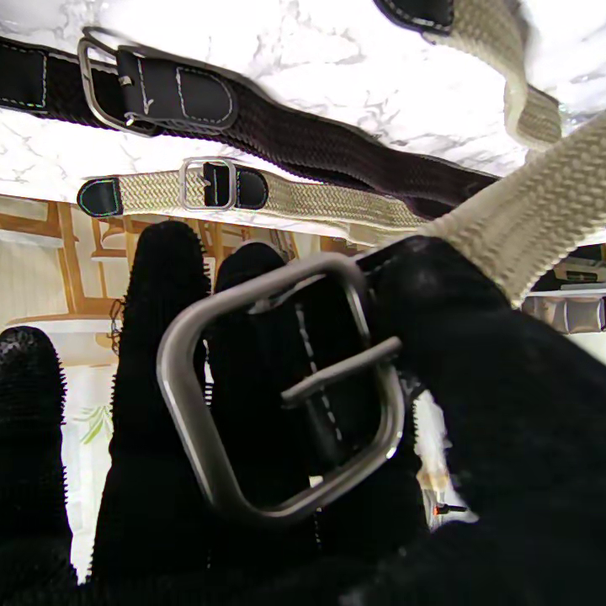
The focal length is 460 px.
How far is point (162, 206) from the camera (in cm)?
39.1
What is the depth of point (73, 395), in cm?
60.7
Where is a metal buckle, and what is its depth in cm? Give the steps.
Pixel: (227, 162)
Edges: (179, 184), (237, 184)
Apparent size = 237 − 179 = 58 px
Actual size ≈ 4.6 cm
Depth = focal length × actual size ÷ apparent size = 460 × 4.6 ÷ 58 = 36.5 cm
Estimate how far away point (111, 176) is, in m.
0.391
